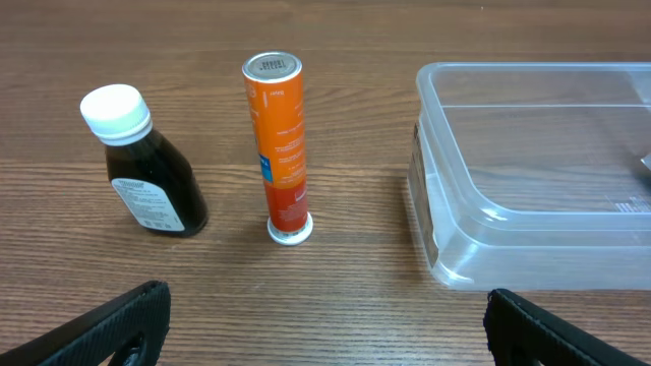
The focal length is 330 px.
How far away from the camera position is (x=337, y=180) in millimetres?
287

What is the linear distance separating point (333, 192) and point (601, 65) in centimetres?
23.3

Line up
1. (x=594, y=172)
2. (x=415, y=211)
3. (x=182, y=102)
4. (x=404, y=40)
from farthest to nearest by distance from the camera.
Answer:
(x=404, y=40), (x=182, y=102), (x=594, y=172), (x=415, y=211)

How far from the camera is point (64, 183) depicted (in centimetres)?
27.8

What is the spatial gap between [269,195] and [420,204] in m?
0.111

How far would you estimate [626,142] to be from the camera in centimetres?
32.2

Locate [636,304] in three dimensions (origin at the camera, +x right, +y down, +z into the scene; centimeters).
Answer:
(20.8, 8.1, 22.1)

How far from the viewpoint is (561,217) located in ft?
0.532

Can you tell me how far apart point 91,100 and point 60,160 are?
173 mm

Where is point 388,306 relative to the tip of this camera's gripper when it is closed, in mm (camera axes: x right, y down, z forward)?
(41, 47, 121)

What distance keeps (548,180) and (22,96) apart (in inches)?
21.36

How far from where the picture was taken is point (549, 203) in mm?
275

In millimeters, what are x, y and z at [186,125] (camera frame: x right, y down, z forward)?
(-141, -59, 330)

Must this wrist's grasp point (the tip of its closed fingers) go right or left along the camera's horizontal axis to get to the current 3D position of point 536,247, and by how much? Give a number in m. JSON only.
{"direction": "right", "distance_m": 0.118}

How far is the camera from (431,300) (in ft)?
0.721

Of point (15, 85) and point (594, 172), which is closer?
point (594, 172)

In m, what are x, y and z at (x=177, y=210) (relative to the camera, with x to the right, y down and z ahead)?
(-0.102, 0.018, 0.223)

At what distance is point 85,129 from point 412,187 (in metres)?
0.318

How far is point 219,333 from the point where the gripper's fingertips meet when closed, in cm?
13.9

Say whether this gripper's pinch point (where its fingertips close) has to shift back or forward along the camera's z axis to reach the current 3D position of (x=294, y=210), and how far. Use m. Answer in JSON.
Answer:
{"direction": "forward", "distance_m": 0.122}

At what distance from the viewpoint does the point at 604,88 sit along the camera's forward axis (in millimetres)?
272

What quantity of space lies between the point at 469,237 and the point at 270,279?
0.430 feet

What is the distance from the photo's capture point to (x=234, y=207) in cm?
26.5

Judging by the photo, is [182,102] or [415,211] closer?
[415,211]

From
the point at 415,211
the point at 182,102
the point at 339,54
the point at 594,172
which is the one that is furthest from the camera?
the point at 339,54

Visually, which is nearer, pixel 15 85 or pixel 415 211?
pixel 415 211

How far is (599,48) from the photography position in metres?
0.455
